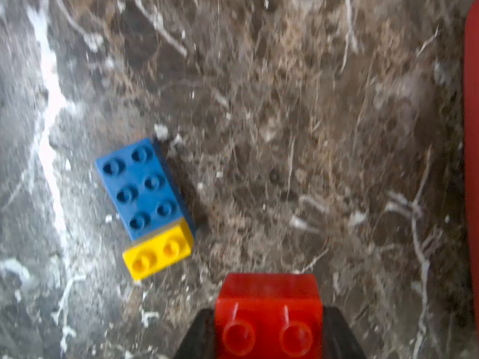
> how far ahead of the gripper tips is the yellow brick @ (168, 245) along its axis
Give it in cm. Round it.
5 centimetres
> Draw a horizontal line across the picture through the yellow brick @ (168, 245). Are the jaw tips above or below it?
below
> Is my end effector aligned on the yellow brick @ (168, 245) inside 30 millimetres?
nope
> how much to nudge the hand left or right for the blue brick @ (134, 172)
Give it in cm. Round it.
8 centimetres left
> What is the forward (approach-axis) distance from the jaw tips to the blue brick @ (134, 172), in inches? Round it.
3 inches
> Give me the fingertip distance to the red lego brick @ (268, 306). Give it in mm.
16 millimetres
